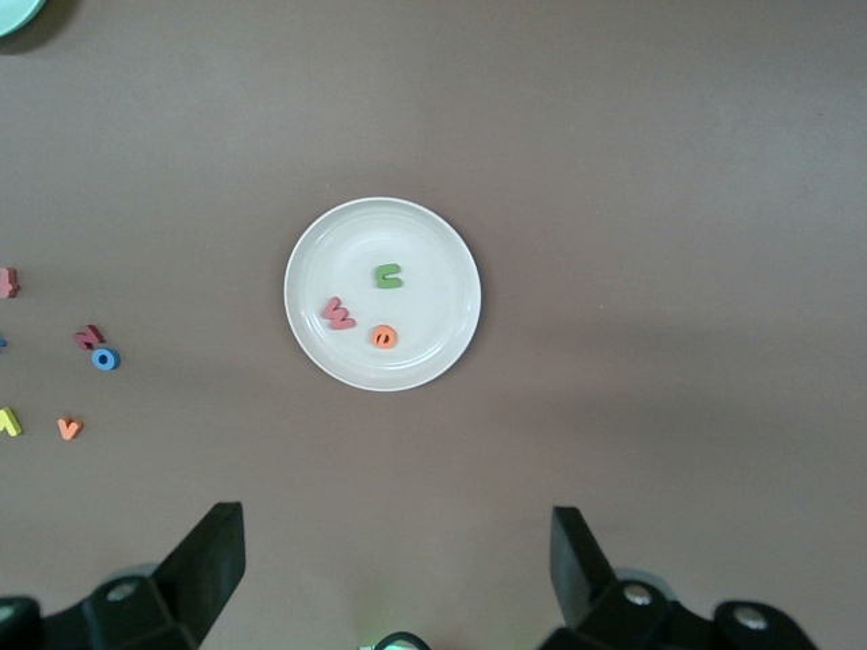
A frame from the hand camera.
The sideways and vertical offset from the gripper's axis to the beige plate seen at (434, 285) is 12 mm to the right and 59 mm up.
